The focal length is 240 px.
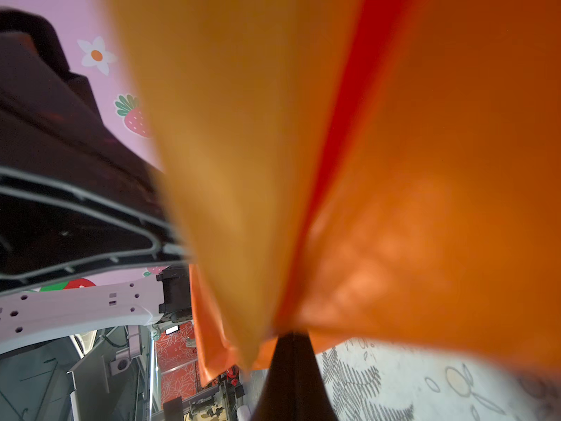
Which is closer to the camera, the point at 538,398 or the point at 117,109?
the point at 538,398

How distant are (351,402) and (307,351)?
0.401 ft

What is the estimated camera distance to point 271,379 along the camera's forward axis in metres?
0.069

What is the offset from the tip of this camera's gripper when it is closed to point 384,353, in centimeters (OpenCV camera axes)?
(4.8, 2.1, 2.6)

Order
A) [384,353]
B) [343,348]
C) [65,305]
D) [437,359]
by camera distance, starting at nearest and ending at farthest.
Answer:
1. [437,359]
2. [384,353]
3. [343,348]
4. [65,305]

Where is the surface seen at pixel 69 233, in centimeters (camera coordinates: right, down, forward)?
(-7.3, 0.7, 8.7)

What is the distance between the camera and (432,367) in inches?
3.74

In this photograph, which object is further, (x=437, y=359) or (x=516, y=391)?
(x=437, y=359)

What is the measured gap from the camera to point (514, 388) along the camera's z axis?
68 mm

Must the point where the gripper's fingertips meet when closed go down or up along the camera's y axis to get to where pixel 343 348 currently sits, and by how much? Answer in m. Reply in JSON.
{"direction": "down", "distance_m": 0.039}

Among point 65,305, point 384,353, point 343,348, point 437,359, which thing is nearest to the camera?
point 437,359

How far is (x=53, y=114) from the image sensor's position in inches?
2.51

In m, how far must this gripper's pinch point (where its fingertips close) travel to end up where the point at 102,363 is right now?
0.880

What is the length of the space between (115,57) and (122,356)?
0.772 metres

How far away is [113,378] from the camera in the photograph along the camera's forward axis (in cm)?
73.6

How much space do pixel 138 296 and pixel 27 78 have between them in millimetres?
360

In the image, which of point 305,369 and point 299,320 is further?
point 299,320

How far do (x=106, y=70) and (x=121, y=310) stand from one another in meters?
0.471

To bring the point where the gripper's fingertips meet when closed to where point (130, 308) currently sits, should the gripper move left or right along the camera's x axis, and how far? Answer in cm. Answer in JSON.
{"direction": "left", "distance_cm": 21.7}

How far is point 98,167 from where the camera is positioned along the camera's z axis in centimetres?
6.3

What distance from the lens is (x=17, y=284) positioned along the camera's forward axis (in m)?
0.083

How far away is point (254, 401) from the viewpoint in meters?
0.563

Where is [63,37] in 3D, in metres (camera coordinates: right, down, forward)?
(-0.424, -0.317, 0.483)

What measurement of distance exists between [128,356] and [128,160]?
92.3 centimetres

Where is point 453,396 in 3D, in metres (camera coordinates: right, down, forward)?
(0.067, 0.067, 0.088)

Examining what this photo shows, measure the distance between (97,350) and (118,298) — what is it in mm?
520

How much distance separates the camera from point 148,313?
357mm
